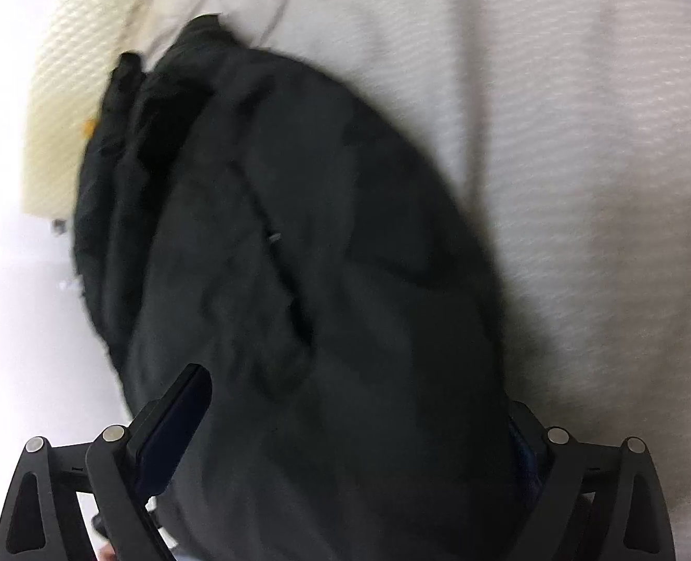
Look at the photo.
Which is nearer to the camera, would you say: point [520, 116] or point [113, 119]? point [520, 116]
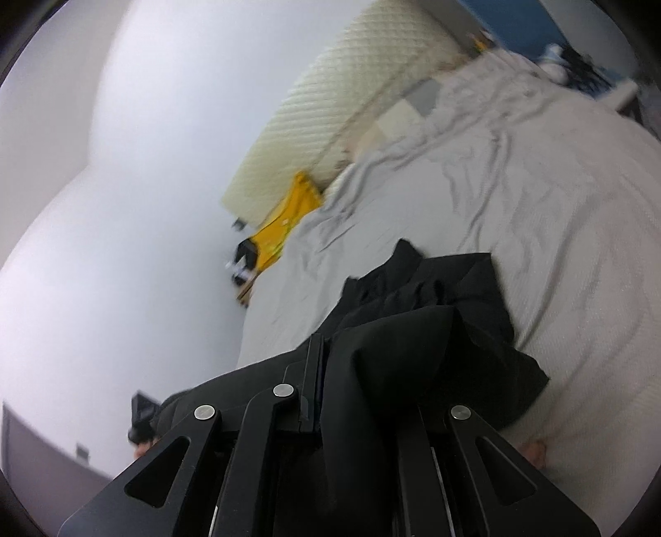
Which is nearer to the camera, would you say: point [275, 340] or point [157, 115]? point [275, 340]
